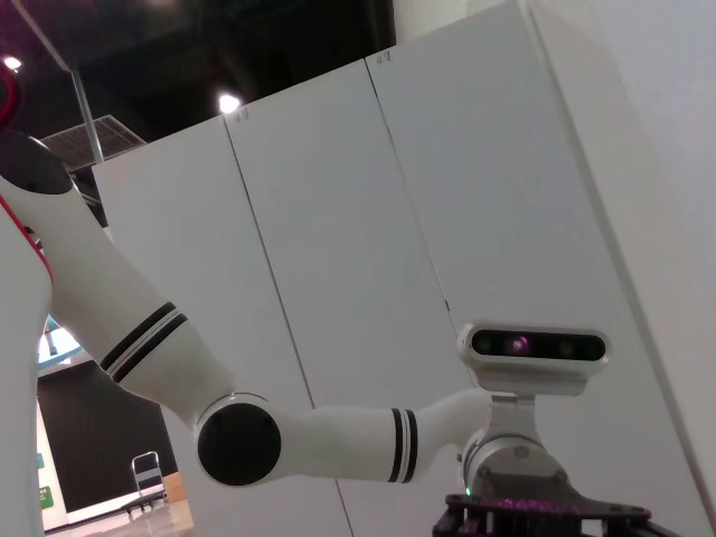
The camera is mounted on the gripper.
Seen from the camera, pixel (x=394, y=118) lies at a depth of 1.61 meters.
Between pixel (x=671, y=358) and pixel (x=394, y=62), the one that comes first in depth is pixel (x=671, y=358).
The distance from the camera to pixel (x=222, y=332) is 1.61 meters.
